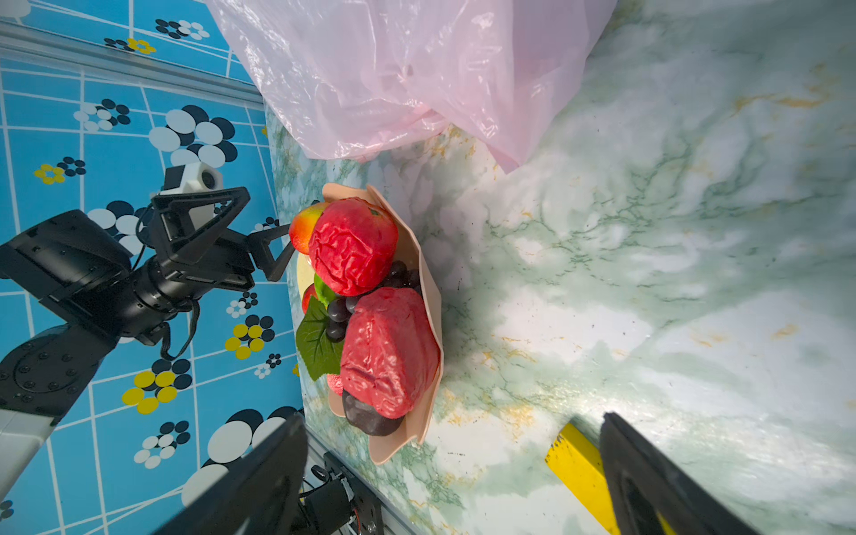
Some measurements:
[request] Could you tell me the width of the lumpy red fruit at 390,353?
[reply] Approximately 67 millimeters.
